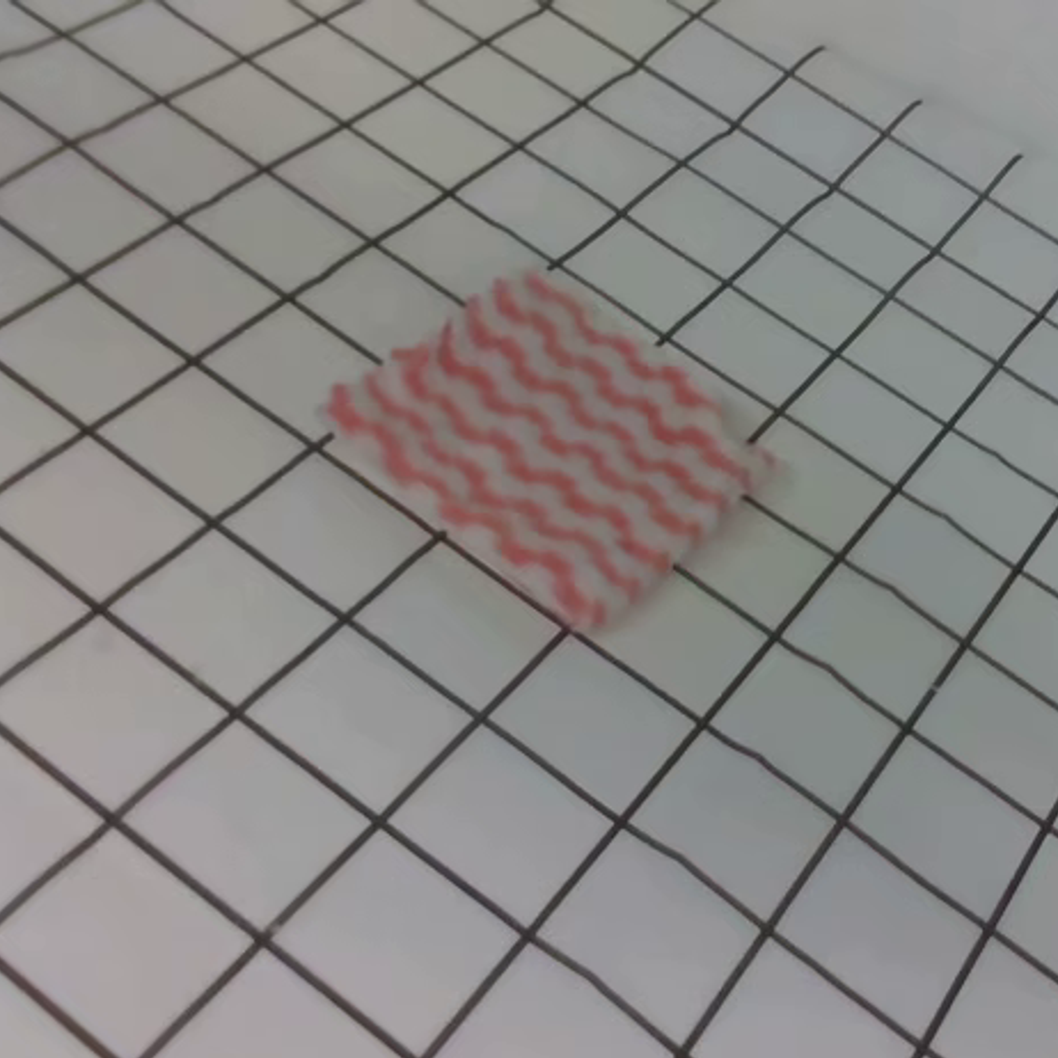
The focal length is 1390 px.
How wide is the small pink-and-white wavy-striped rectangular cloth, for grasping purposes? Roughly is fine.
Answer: The small pink-and-white wavy-striped rectangular cloth: about 11 cm.
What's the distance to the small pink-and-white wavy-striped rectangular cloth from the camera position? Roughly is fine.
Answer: I'd estimate 42 cm.
